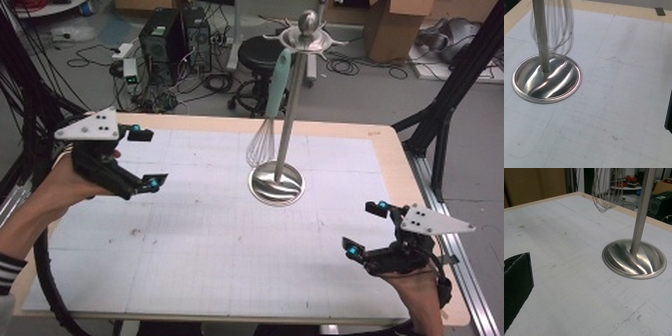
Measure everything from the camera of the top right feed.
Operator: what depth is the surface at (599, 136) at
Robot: It's 359 mm away.
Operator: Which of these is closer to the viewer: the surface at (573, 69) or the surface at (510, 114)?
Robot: It's the surface at (510, 114).
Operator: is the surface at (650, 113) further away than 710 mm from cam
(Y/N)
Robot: N
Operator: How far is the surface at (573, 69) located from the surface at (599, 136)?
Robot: About 161 mm.
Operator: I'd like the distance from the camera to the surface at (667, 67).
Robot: I'd estimate 483 mm.
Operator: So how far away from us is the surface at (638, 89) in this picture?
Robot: 434 mm, roughly.
